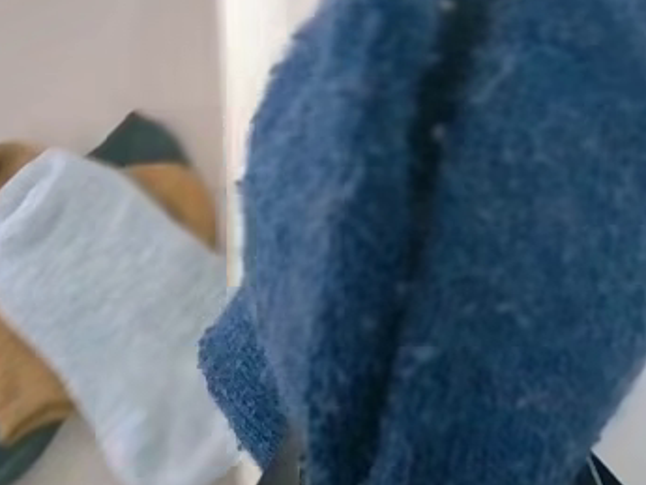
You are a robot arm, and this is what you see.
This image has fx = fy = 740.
depth to the blue sock near (x=495, y=223) (meters):
0.055
point (x=616, y=371) z distance from camera (meters):
0.058
range to point (x=304, y=401) (meters):
0.059
lens-to-point (x=337, y=467) distance (meters):
0.059
depth reading for point (x=513, y=72) (meters):
0.059
